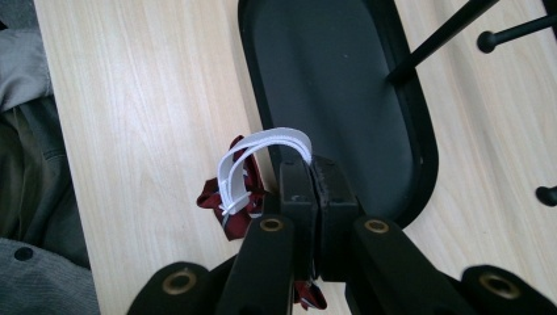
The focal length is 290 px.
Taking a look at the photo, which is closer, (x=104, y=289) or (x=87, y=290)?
(x=104, y=289)

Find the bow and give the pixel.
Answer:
(217,197)

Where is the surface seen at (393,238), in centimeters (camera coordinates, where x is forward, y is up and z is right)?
(6.6, -1.9, 2.7)

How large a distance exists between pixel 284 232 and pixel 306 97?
9.39 inches

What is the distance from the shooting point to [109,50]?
11.55 inches

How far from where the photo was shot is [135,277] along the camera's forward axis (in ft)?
0.90

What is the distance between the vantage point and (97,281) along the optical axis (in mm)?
274

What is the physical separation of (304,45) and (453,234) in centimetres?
24.8

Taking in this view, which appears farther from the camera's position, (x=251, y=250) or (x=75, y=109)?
(x=75, y=109)

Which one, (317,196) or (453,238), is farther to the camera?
(453,238)

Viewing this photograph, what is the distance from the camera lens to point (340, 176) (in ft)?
0.30

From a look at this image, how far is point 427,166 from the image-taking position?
282 mm

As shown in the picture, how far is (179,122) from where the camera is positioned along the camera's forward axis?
0.950 ft

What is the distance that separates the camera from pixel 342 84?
0.29 meters

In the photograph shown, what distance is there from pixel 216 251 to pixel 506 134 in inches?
12.82

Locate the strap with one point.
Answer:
[262,143]

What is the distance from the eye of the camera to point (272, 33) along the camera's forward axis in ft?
0.97

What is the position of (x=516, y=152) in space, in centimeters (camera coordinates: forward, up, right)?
(29.9, 0.6, 25.3)

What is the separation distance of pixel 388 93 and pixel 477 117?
0.10 m
